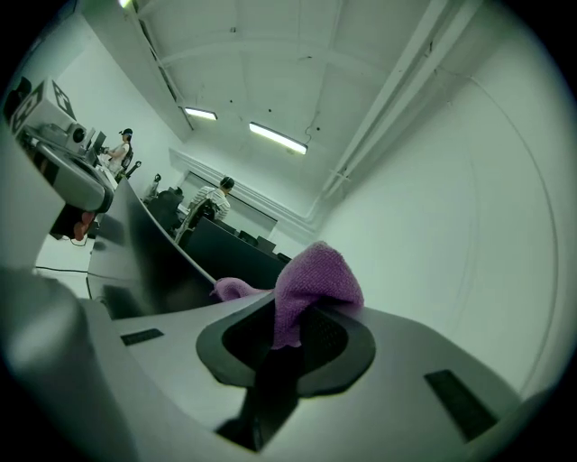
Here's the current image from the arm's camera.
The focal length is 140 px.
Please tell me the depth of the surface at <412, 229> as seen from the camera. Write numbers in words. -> Sixty-six centimetres.
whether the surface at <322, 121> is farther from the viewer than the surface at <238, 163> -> No.
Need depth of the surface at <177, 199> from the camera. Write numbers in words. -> One hundred twenty-one centimetres.
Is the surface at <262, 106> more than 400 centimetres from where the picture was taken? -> No.
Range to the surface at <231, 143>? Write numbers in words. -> Three hundred sixty-nine centimetres.
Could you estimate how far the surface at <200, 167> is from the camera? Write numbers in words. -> Three hundred forty-six centimetres.
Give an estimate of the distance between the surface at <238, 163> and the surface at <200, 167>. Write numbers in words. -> One hundred eighteen centimetres.
